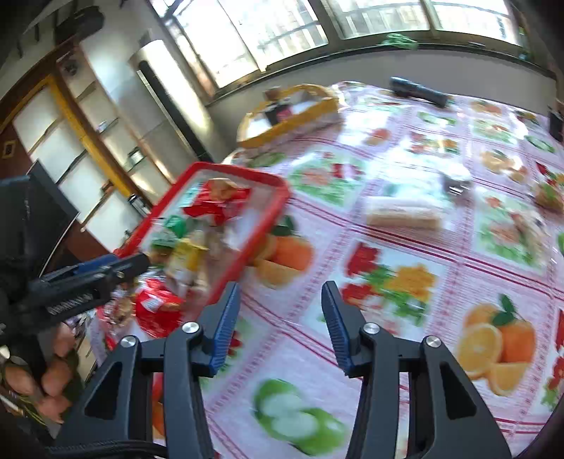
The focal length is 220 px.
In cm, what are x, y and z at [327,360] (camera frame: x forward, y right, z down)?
(14.6, 3.7, 10.0)

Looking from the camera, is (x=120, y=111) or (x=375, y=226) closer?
(x=375, y=226)

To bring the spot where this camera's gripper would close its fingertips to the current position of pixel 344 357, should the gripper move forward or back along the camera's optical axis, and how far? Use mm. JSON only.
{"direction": "back", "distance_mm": 60}

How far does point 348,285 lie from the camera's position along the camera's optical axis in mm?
182

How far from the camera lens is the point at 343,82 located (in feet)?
1.615

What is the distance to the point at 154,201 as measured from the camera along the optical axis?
6.006 ft

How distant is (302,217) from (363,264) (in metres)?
0.088

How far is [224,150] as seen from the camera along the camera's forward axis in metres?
1.883

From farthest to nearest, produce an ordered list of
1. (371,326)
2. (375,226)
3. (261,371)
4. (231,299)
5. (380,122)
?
(380,122), (375,226), (261,371), (231,299), (371,326)

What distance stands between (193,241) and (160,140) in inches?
82.28

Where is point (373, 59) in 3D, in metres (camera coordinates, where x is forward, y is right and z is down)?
(0.792, 0.493, -0.911)

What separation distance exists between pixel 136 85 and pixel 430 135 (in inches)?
91.14

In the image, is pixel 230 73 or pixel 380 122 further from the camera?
pixel 230 73

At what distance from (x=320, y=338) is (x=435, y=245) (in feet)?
0.437

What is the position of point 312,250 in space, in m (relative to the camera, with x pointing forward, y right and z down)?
(0.218, 0.033, 0.018)

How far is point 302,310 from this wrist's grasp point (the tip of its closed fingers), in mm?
66

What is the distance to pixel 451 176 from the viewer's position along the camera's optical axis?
0.180m

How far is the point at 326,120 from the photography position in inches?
12.57

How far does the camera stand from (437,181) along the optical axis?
20.5 centimetres

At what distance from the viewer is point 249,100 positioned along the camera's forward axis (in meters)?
1.506

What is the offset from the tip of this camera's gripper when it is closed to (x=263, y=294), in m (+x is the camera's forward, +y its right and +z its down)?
(0.075, -0.017, 0.023)

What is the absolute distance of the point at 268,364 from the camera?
162 millimetres

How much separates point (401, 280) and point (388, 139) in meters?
0.232

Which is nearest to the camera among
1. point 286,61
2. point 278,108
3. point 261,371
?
point 261,371

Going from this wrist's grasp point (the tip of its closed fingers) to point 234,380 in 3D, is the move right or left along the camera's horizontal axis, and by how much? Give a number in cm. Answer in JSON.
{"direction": "left", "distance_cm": 4.2}

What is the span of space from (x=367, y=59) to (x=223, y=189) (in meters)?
1.177

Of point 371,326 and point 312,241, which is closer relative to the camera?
point 371,326
